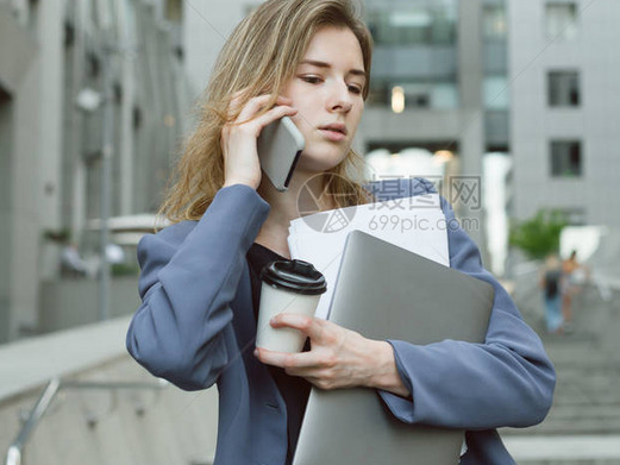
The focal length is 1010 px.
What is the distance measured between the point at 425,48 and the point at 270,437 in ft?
117

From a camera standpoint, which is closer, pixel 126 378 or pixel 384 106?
pixel 126 378

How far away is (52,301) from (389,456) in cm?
2205

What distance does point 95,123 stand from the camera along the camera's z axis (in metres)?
29.4

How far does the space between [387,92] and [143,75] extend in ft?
27.9

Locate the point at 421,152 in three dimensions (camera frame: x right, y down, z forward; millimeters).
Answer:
(261, -186, 2350)

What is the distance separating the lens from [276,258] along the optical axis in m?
1.77

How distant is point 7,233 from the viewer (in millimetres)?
20383

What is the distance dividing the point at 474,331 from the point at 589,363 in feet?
39.4

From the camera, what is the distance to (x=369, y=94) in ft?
6.14

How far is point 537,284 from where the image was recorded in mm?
25389

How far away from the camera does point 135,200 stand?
1334 inches

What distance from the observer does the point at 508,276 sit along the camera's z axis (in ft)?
88.6

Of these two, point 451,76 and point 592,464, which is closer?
point 592,464

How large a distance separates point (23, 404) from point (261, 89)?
3189 millimetres

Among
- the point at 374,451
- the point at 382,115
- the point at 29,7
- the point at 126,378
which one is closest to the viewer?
the point at 374,451

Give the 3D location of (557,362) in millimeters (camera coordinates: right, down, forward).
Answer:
(3198, 1681, 12956)

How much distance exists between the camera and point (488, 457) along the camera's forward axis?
1.68m

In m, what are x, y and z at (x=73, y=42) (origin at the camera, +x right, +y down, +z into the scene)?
(-6.21, -5.02, 27.12)

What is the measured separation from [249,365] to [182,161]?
1.38 feet

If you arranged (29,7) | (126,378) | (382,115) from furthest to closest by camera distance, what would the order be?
(382,115) → (29,7) → (126,378)

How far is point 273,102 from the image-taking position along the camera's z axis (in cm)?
168
